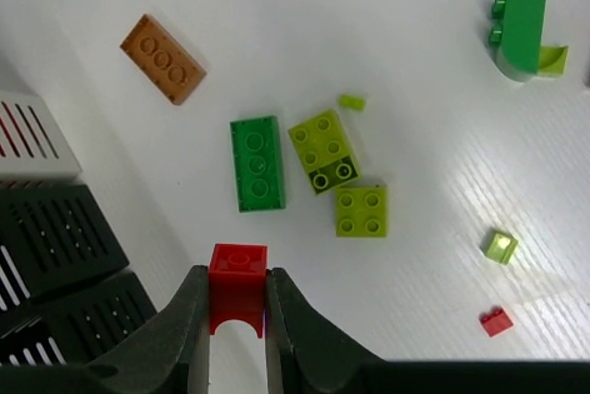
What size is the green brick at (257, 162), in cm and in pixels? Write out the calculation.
Actual span ≈ 6.2 cm
Opposite edges: (253, 119), (263, 209)
Span in pixels = √((263 − 253)² + (209 − 119)²) = 91 px
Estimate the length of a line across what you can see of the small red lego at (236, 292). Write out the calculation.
Actual span ≈ 2.2 cm
Opposite edges: (235, 319), (238, 245)
Span in pixels = √((238 − 235)² + (319 − 245)²) = 74 px
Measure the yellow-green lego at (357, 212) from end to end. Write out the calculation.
Actual span ≈ 3.2 cm
Opposite edges: (335, 212), (386, 212)
Span in pixels = 386 − 335 = 51 px
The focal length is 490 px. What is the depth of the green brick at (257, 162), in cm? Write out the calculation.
Distance from the camera = focal length × actual span / span in pixels = 490 × 6.2 / 91 = 33.4 cm
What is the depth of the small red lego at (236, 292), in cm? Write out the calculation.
Distance from the camera = focal length × actual span / span in pixels = 490 × 2.2 / 74 = 14.6 cm
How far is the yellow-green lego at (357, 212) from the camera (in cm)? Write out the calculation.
Distance from the camera = focal length × actual span / span in pixels = 490 × 3.2 / 51 = 30.7 cm
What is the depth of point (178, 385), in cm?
6.8
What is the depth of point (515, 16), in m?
0.262
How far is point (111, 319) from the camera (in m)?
0.337
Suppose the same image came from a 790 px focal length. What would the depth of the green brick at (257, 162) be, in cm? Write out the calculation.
Distance from the camera = focal length × actual span / span in pixels = 790 × 6.2 / 91 = 53.8 cm
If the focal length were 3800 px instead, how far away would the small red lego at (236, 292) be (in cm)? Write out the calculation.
Distance from the camera = focal length × actual span / span in pixels = 3800 × 2.2 / 74 = 113.0 cm
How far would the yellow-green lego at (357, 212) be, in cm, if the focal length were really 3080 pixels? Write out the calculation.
Distance from the camera = focal length × actual span / span in pixels = 3080 × 3.2 / 51 = 193.3 cm
